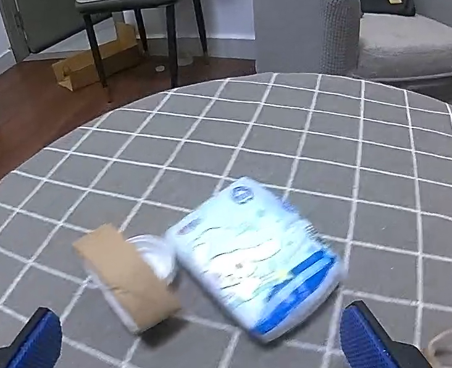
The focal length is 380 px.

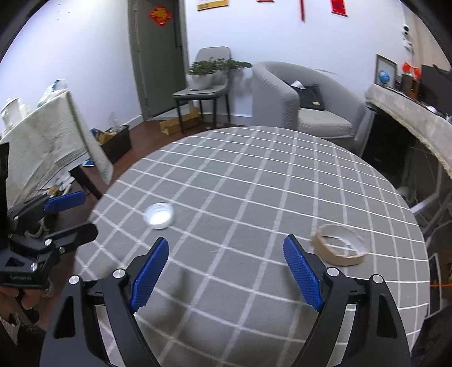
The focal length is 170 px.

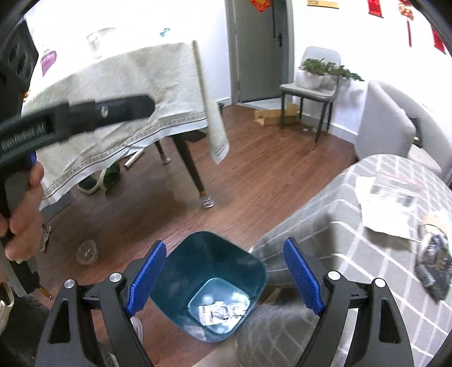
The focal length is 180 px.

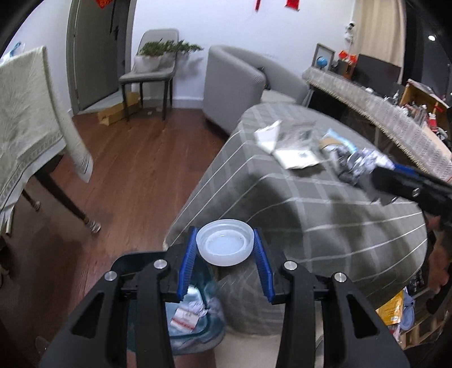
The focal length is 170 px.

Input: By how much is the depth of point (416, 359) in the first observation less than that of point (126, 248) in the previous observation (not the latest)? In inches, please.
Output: 24 inches.
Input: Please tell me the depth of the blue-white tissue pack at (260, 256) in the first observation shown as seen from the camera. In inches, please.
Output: Roughly 7 inches.
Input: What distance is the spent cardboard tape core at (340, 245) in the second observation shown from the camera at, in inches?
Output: Roughly 6 inches.
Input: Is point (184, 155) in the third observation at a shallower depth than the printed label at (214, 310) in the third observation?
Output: No.
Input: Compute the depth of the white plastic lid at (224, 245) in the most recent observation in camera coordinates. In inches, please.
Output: Roughly 4 inches.
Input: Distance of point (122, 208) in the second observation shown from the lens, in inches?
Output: Roughly 8 inches.
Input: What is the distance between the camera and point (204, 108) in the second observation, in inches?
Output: Roughly 66 inches.
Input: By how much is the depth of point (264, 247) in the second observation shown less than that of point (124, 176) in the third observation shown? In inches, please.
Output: 38 inches.
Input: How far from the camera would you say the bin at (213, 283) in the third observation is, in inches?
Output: Roughly 22 inches.
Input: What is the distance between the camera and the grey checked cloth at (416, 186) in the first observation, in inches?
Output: Roughly 9 inches.
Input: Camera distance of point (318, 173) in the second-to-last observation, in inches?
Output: Roughly 40 inches.
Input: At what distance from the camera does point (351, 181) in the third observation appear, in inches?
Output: Roughly 7 inches.
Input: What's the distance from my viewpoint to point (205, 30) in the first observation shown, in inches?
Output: Roughly 64 inches.
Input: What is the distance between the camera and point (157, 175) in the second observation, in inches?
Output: Roughly 10 inches.
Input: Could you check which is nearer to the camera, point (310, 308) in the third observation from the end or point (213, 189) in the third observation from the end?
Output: Point (310, 308) in the third observation from the end.
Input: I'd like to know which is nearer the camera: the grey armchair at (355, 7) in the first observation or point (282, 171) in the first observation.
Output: Point (282, 171) in the first observation.
